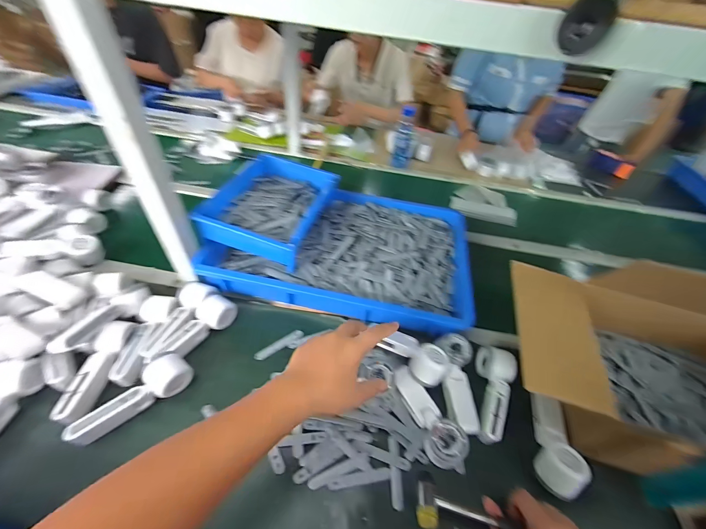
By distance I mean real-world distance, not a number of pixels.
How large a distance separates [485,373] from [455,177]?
0.828m

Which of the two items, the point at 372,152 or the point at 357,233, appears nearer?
the point at 357,233

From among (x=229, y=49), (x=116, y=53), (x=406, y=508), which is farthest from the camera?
(x=229, y=49)

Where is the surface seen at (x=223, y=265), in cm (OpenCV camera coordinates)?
(-28.5, 0.3, 66.8)

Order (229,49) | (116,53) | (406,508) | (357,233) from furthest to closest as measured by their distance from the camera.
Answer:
(229,49)
(357,233)
(406,508)
(116,53)

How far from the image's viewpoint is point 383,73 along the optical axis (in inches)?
59.22

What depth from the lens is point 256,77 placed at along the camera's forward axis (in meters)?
1.523

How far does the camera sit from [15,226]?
28.77 inches

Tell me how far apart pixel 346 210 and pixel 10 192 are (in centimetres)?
85.6

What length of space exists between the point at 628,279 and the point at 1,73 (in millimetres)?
2469

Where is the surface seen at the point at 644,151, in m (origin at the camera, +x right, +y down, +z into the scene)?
(1.315, -0.512, 1.375)

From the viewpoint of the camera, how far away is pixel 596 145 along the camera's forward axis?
1630mm

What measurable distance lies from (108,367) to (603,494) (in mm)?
823

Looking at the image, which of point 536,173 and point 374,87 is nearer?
point 536,173

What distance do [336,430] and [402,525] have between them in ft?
0.505

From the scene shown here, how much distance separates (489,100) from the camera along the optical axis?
4.341 ft

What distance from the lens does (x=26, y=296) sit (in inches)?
23.01

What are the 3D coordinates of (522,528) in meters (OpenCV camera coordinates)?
(0.234, 0.365, 0.421)

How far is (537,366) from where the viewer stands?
697 mm

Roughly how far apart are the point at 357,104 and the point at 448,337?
1.074m

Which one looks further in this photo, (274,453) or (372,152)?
(372,152)

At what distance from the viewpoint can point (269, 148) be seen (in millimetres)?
1177

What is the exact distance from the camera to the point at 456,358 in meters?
0.581
